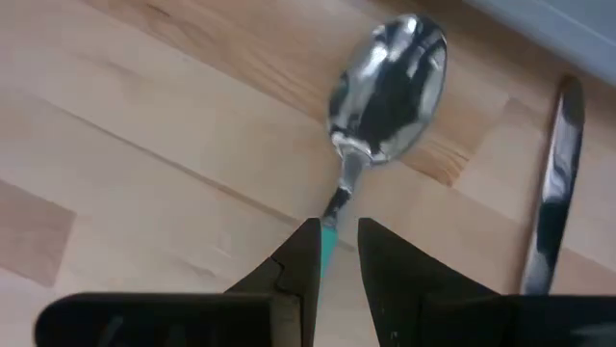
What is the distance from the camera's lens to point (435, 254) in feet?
0.47

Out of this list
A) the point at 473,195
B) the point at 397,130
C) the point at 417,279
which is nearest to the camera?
the point at 417,279

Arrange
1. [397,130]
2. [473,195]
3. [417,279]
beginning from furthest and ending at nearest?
[473,195] > [397,130] > [417,279]

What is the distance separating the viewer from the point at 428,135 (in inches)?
5.11

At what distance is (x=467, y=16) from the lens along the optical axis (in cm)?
11.7

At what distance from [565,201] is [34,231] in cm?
24.3

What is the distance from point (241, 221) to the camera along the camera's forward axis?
0.469 ft

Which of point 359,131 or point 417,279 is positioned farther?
point 359,131

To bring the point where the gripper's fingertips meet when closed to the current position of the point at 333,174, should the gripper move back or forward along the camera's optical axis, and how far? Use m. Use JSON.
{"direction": "forward", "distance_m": 0.026}

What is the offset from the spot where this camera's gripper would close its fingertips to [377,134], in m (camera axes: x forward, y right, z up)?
(0.007, 0.015, 0.034)

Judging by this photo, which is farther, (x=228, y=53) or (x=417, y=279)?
(x=228, y=53)

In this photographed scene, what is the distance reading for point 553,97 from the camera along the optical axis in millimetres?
124

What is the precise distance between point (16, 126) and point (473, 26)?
19.4cm

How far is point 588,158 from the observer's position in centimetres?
12.9

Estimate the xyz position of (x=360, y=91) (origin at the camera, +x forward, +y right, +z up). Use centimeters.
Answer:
(11.2, 1.8, 3.0)

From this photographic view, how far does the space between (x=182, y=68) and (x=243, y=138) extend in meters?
0.04

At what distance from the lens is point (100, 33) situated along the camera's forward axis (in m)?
0.12

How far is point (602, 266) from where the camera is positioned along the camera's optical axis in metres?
0.14

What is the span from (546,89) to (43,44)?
7.97 inches

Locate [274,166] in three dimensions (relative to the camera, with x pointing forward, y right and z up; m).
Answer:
(0.136, -0.015, 0.004)

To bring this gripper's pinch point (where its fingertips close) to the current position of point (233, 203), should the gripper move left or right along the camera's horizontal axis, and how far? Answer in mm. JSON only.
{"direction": "left", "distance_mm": 45}

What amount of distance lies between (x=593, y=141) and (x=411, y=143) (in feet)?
0.26

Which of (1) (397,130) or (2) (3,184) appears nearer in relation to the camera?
(1) (397,130)

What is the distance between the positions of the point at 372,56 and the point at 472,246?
0.314 ft

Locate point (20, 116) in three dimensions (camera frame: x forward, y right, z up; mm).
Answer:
(134, -124, 25)

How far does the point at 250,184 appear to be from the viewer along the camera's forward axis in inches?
5.44

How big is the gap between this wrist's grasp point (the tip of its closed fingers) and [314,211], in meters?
0.03
